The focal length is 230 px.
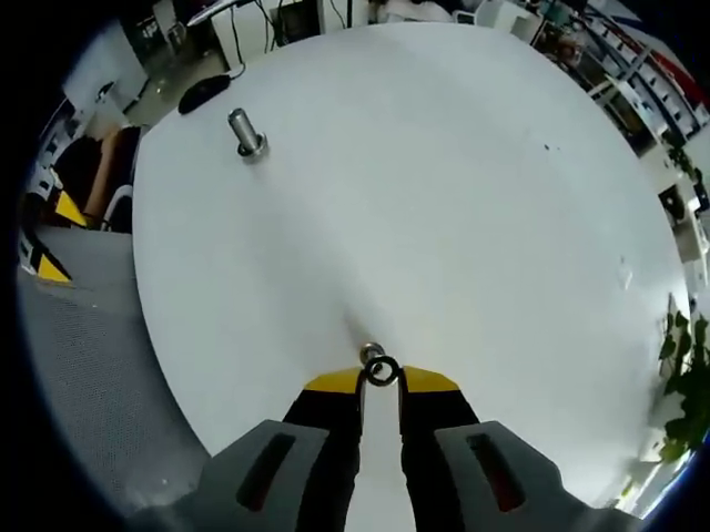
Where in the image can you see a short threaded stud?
[369,354]

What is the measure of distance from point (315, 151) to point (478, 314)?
22.8 centimetres

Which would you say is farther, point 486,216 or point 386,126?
point 386,126

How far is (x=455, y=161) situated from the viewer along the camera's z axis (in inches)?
8.90

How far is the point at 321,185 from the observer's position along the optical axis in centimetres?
21.3

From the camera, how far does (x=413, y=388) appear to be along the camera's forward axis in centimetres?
8.8

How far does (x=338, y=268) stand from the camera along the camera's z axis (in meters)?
0.195

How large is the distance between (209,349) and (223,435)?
9.2cm

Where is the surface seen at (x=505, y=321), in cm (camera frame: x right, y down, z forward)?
(12.4, 5.1, 18.8)

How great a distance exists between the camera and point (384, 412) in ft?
0.551

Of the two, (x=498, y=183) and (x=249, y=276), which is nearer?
(x=249, y=276)

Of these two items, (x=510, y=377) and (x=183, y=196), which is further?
(x=183, y=196)

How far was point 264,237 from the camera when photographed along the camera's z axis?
0.200m

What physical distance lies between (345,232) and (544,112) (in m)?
0.436

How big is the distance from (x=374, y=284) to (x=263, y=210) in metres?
0.129

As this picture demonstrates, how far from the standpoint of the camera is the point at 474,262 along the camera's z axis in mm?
200

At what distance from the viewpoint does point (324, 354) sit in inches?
7.03

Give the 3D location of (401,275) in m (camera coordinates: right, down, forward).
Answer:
(0.025, 0.007, 0.195)
